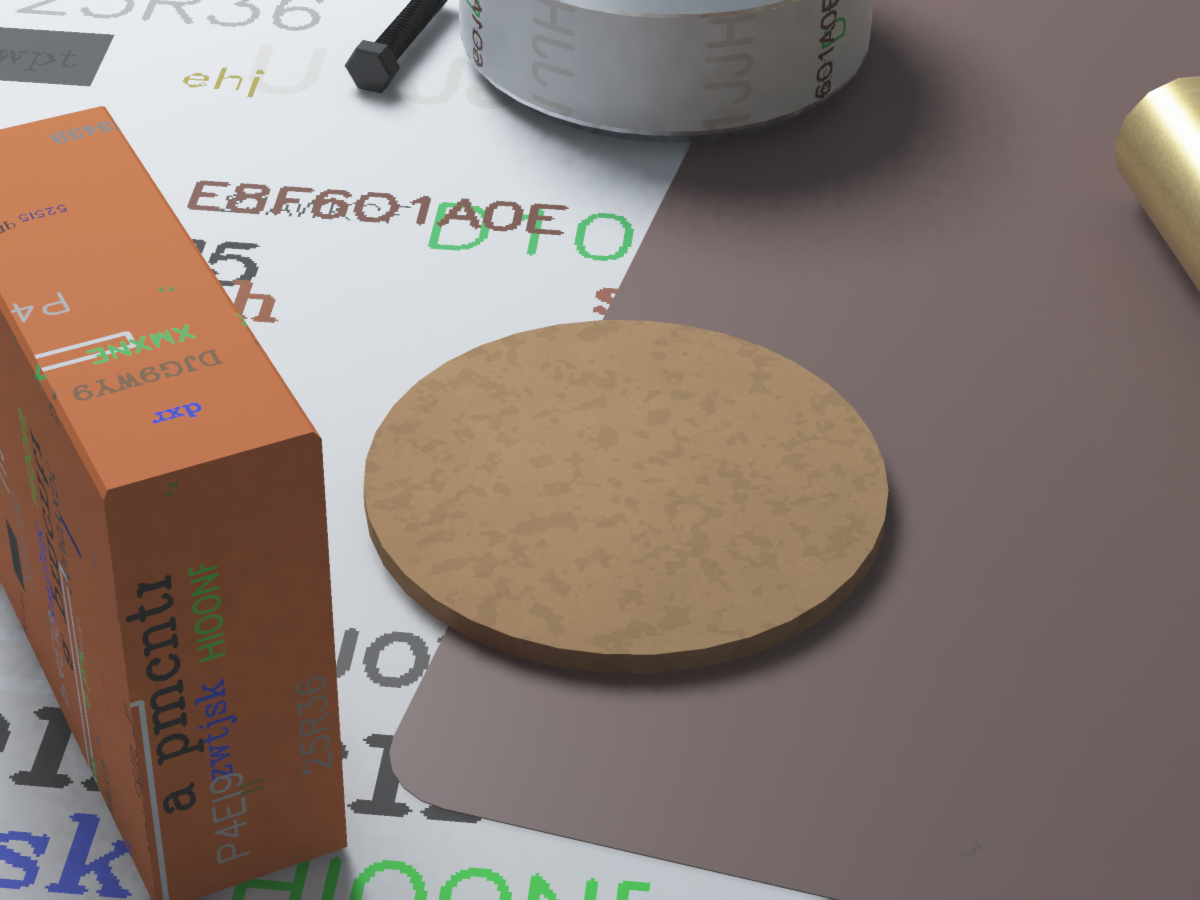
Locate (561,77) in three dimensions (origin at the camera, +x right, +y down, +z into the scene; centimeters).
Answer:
(-0.7, -7.2, 52.3)

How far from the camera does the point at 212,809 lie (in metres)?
0.366

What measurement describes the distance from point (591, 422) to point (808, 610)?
5.7 centimetres

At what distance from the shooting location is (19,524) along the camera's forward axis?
0.392 metres

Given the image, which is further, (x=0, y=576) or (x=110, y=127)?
(x=0, y=576)

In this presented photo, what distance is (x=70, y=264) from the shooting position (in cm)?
36.3

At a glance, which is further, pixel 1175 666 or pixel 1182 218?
pixel 1182 218

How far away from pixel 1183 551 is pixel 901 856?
3.34 inches

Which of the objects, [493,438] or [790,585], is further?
[493,438]

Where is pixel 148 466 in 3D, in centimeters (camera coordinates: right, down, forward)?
(-5.5, 0.2, 33.0)

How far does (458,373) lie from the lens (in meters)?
0.464

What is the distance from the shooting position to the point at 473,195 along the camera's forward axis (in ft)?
1.690

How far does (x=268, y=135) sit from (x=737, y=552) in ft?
0.509

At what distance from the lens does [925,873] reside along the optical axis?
382 mm

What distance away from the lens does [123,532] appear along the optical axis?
1.085 ft

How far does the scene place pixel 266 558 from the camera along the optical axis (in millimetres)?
344

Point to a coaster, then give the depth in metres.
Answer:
(625, 496), 0.439 metres

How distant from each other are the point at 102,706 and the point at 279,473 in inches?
2.10
